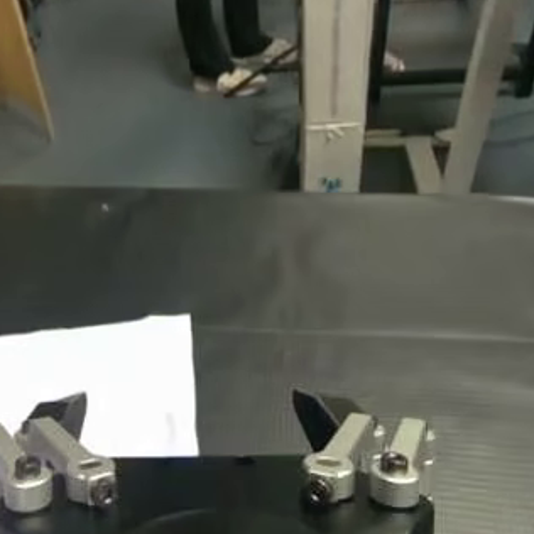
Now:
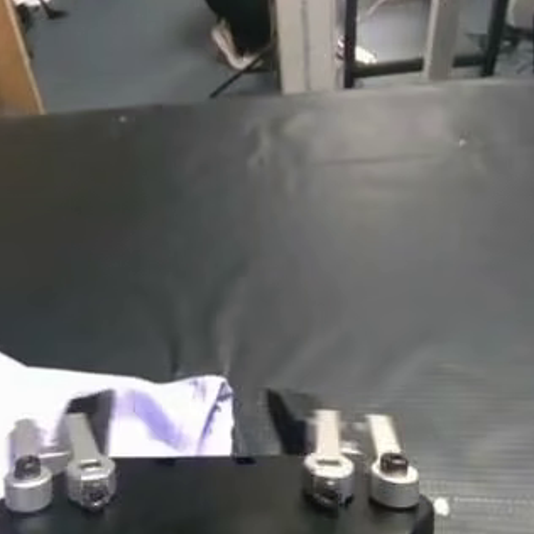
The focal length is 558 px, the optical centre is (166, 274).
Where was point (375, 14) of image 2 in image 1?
[409, 12]
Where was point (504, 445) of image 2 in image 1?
out of view
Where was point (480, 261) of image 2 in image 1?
out of view
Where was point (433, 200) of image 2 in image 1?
out of view
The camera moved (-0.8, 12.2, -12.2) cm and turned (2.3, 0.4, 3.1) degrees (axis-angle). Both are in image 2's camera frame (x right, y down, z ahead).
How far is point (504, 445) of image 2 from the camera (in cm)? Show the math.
In image 1: out of view, so can't triangulate
Estimated depth: about 23.1 cm
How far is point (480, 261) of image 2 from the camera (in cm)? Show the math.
In image 1: out of view, so can't triangulate
Estimated depth: about 31.3 cm
